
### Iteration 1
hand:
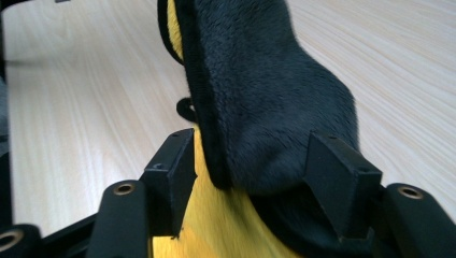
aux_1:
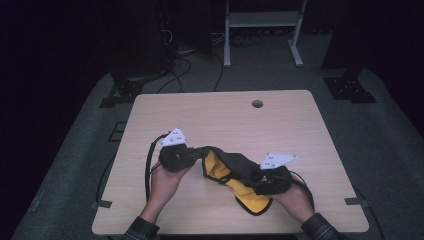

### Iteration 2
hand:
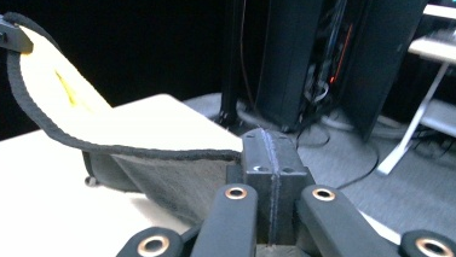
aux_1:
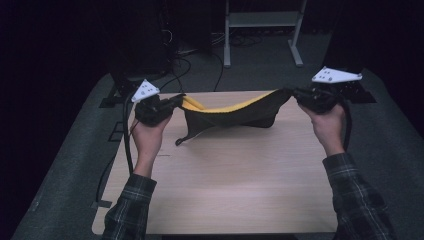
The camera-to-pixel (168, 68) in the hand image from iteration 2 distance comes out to 146.9 cm.
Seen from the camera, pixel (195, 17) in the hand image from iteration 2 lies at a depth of 143.9 cm.
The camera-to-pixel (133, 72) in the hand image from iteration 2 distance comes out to 133.9 cm.
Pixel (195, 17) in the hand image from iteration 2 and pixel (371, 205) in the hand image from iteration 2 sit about 137.1 cm from each other.
